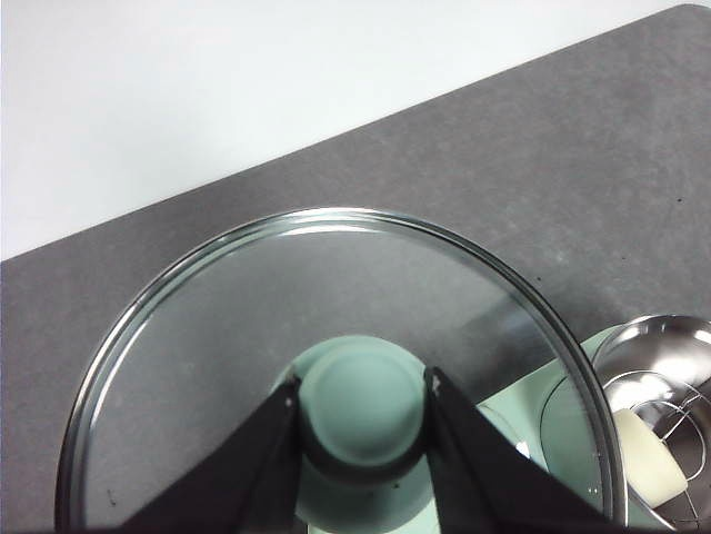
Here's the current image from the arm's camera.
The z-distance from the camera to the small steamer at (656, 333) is 375 millimetres.
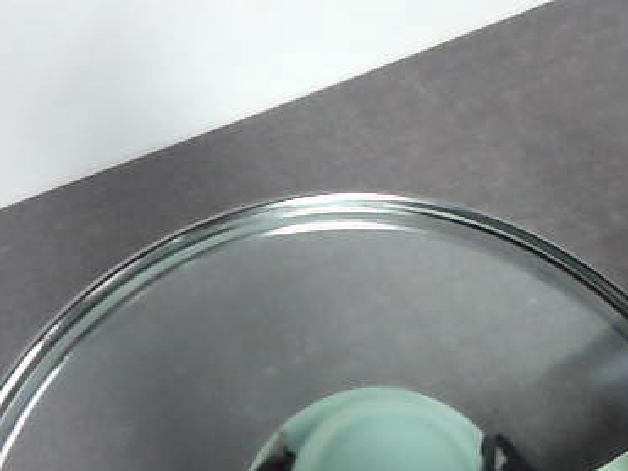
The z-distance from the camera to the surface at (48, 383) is 157 millimetres.
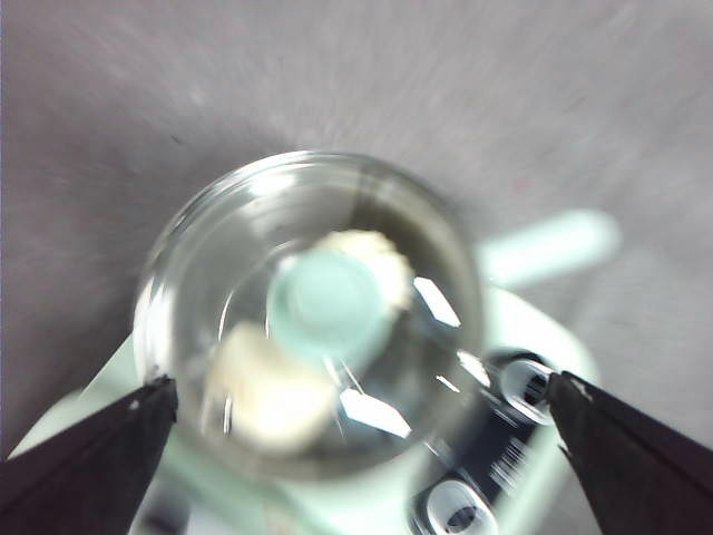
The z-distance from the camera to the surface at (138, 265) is 362 millimetres.
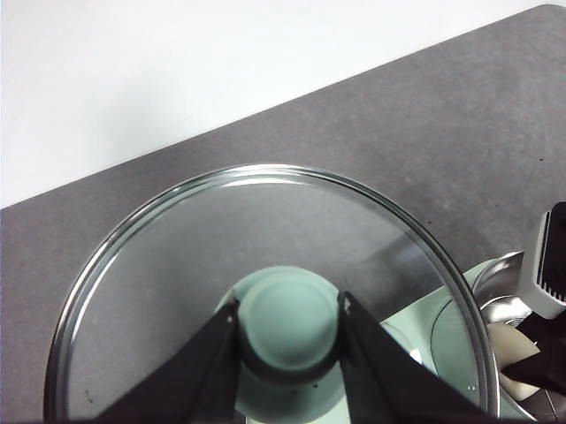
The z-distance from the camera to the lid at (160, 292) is 442 millimetres.
